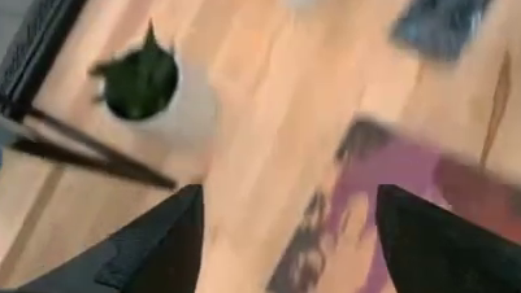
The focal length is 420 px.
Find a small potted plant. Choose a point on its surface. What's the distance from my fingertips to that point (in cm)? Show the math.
Where the fingertips would meet: at (294, 204), depth ~ 11.0 cm
Small potted plant: at (155, 92), depth ~ 32.1 cm
Forward = object depth - fingertip depth = 32.1 - 11.0 = 21.1 cm
Right of the fingertips ~ -8.7 cm
Down from the fingertips ~ -4.8 cm
Straight-line distance = sqrt(forward**2 + right**2 + down**2) = sqrt(21.1**2 + (-8.7)**2 + (-4.8)**2) = 23.3 cm
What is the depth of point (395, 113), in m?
0.346
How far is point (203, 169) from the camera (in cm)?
38.0
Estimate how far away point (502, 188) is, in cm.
28.0
